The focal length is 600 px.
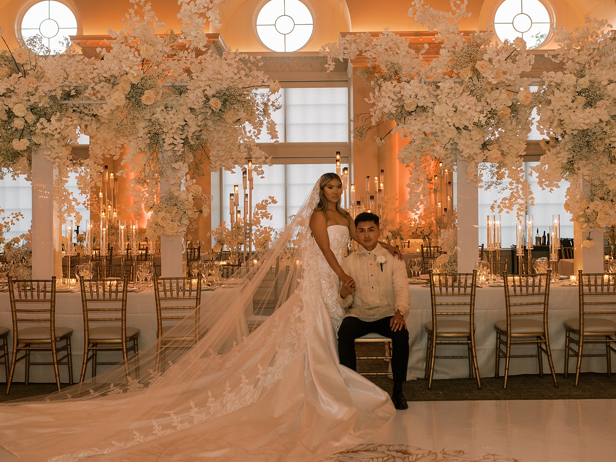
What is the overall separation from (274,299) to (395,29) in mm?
9736

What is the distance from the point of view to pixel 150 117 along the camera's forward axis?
248 inches

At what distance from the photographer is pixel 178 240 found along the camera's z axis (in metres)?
6.86

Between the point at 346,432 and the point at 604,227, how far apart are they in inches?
157

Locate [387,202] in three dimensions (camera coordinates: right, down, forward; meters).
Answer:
(1.65, -0.60, 12.41)

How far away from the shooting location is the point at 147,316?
6.22 meters

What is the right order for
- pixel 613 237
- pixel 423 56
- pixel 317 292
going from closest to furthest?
1. pixel 317 292
2. pixel 613 237
3. pixel 423 56

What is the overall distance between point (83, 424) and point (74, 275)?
5.61 meters

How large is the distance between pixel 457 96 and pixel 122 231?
649 centimetres

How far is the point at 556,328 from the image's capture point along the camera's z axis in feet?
20.0

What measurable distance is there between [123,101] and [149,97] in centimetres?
27

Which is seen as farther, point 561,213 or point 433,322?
point 561,213

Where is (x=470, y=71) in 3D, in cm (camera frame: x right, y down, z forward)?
(164, -161, 597)

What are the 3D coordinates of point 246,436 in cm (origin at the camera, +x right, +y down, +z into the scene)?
(-42, 140, 417)

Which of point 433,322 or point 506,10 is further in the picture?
point 506,10

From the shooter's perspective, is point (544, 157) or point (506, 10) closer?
point (544, 157)

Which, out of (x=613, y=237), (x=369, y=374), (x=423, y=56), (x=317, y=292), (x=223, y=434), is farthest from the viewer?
(x=423, y=56)

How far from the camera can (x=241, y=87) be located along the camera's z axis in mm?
6259

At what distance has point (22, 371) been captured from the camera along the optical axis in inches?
249

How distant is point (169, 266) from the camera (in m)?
6.88

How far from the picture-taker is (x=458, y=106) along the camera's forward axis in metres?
5.89

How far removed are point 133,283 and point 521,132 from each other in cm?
454

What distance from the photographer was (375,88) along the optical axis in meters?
6.38
